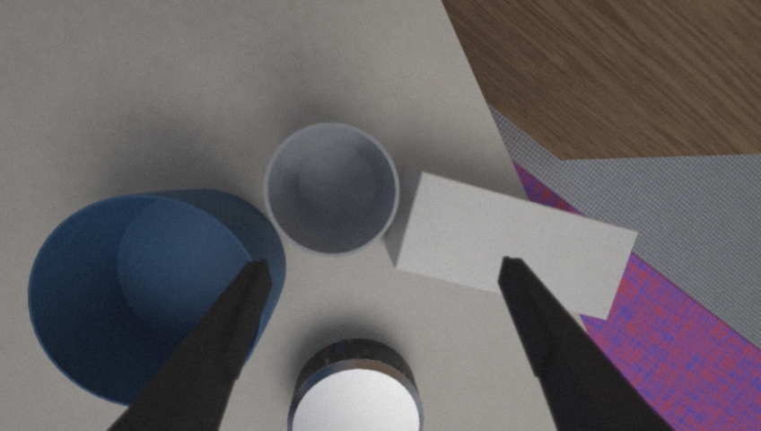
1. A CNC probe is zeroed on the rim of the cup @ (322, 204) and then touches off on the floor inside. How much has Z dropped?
~2.3 inches
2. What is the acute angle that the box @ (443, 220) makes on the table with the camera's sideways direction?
~15°
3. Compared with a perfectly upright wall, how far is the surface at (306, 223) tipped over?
~8°
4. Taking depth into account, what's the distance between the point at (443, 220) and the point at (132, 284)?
~7.6 inches
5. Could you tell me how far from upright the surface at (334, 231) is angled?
~10°
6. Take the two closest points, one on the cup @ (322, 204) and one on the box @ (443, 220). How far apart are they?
~0.3 inches
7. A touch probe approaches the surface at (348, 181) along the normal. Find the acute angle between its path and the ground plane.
~90°
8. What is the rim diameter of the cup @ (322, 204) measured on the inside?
~2.4 inches
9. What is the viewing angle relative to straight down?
~9°
